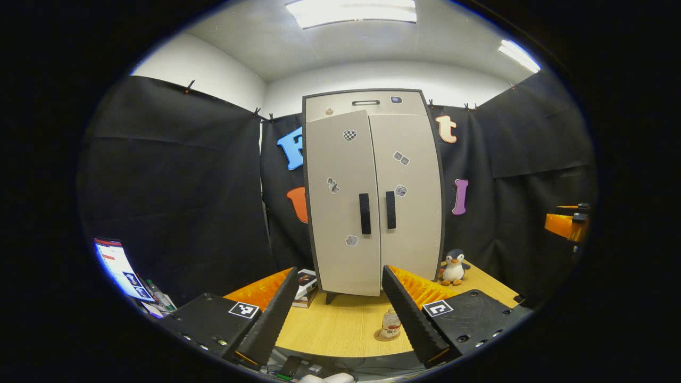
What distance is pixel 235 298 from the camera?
0.072 meters

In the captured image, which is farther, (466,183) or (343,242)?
(466,183)

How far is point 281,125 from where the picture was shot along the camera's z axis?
466 millimetres

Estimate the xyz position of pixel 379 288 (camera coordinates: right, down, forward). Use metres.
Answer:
(0.064, 0.172, 0.227)

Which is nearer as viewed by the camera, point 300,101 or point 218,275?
point 218,275

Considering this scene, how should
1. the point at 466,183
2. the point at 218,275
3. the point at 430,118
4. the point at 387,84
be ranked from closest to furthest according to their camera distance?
1. the point at 430,118
2. the point at 218,275
3. the point at 466,183
4. the point at 387,84

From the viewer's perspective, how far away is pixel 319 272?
255mm

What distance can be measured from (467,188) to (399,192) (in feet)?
1.241

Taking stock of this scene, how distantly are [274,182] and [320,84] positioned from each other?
0.518 m

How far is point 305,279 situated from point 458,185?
512 millimetres

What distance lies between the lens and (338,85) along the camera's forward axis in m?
0.567

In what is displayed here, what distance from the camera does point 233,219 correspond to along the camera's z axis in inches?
14.23

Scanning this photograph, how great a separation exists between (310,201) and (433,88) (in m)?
0.678

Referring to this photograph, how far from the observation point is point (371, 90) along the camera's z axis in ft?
0.771

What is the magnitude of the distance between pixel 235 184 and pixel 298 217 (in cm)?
20.5

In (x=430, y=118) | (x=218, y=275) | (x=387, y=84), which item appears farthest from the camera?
(x=387, y=84)

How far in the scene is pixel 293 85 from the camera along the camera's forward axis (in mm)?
606

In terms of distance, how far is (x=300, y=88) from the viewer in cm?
60.0

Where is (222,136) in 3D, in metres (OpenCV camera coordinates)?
(-0.283, -0.157, 0.315)

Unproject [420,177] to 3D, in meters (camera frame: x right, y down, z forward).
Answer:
(0.115, -0.027, 0.223)

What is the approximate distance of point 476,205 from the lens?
0.425 meters

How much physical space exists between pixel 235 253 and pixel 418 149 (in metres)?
0.472

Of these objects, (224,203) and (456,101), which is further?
(456,101)
